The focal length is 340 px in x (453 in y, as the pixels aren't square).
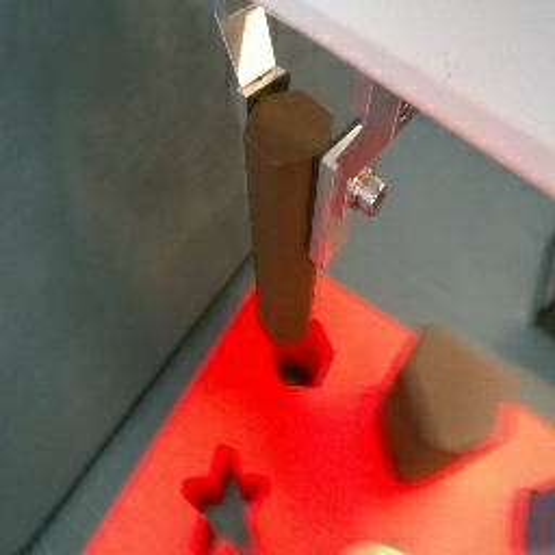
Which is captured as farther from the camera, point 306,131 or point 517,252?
point 517,252

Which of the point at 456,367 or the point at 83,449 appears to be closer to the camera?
the point at 456,367

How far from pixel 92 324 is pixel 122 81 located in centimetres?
11.8

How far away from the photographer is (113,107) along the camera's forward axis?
21.4cm

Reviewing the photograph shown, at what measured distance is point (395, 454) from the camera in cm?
15.7

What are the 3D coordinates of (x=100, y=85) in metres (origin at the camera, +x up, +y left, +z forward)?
(0.091, 0.106, 0.210)

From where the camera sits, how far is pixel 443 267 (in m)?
0.289

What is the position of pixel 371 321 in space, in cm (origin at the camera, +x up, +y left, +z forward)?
(-1.9, -6.1, 20.4)

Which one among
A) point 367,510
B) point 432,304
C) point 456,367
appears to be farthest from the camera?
point 432,304

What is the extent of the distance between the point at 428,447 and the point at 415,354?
2.7cm

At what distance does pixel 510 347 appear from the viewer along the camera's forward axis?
0.256 m

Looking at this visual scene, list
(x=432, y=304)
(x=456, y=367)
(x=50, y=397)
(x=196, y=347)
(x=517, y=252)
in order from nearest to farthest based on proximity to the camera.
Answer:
(x=456, y=367) < (x=50, y=397) < (x=196, y=347) < (x=432, y=304) < (x=517, y=252)

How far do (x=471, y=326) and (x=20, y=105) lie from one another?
320 mm

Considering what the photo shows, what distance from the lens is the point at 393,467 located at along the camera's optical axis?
0.536 feet

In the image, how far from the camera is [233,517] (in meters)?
0.193

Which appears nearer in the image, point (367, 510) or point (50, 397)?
point (367, 510)

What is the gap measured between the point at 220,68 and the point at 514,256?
0.280m

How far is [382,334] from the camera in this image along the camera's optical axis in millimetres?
201

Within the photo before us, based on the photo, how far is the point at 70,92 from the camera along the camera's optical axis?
19.9cm

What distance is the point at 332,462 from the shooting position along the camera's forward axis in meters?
0.167

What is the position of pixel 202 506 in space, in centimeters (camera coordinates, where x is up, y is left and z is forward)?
(-9.4, 3.8, 18.6)

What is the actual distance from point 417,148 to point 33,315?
14.10 inches

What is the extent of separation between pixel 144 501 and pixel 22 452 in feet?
0.268
